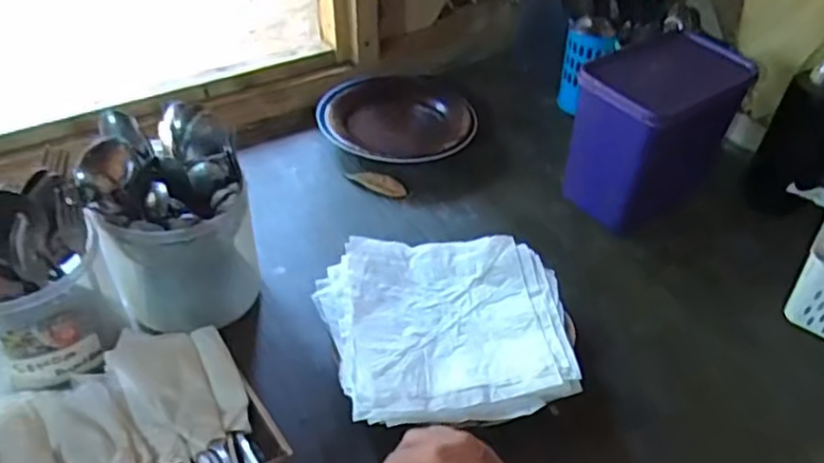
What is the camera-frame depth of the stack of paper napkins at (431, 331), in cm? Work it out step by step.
Opposite edges: (322, 319), (570, 319)
Physical size parallel to the image plane ≈ 23.9 cm
Size in the image = 570 − 322 = 248 px
Focal length ≈ 680 px
Distance from the camera = focal length × physical size ÷ size in the image = 680 × 23.9 ÷ 248 = 65.5 cm
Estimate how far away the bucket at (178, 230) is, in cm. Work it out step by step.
Opposite edges: (173, 101), (173, 332)
Physical size parallel to the image plane ≈ 22.3 cm
Size in the image = 332 − 101 = 231 px
Distance from the camera = focal length × physical size ÷ size in the image = 680 × 22.3 ÷ 231 = 65.6 cm
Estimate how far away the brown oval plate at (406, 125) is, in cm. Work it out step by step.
Opposite edges: (316, 120), (477, 120)
Physical size parallel to the image plane ≈ 22.2 cm
Size in the image = 477 − 316 = 161 px
Distance from the camera = focal length × physical size ÷ size in the image = 680 × 22.2 ÷ 161 = 93.8 cm
